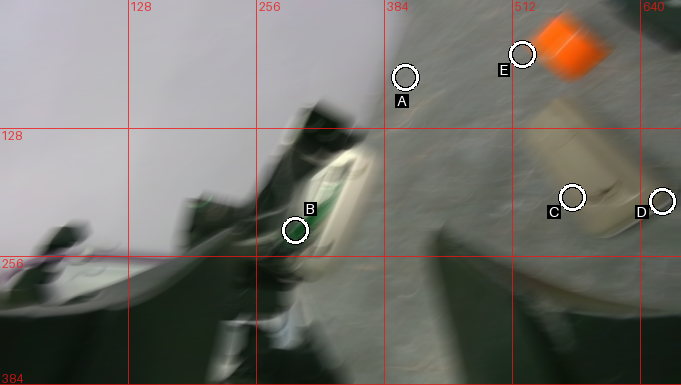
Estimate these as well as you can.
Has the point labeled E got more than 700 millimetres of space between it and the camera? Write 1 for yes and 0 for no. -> 0
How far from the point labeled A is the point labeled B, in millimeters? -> Approximately 570 millimetres.
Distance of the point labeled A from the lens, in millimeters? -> Approximately 644 millimetres.
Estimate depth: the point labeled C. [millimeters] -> Approximately 260 millimetres.
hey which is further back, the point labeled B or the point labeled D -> The point labeled D.
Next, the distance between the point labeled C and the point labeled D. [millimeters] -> Approximately 51 millimetres.
